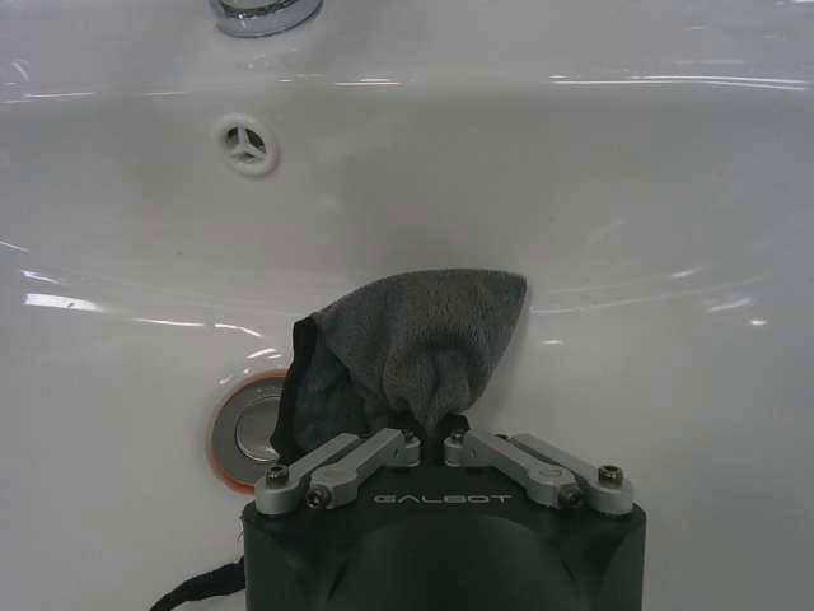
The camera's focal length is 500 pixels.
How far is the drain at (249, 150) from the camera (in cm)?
19.4
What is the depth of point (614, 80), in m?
0.17
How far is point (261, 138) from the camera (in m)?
0.20
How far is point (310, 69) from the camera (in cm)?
19.3
